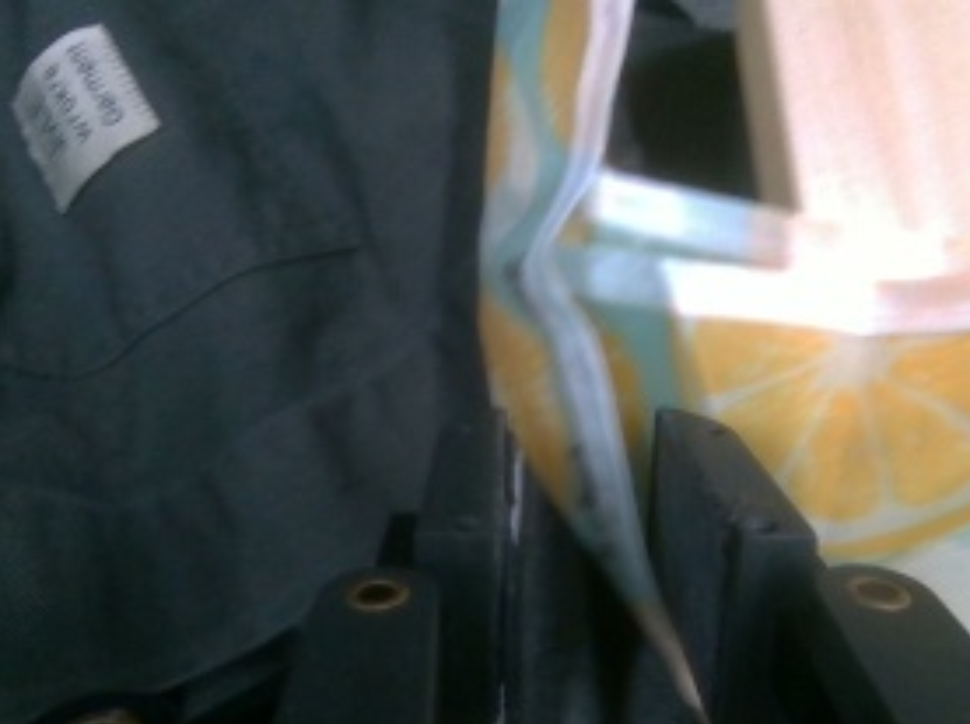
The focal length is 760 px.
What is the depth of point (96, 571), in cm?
12.4
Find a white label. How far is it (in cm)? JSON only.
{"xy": [89, 85], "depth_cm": 15.9}
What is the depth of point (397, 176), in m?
0.17
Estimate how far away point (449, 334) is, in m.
0.16
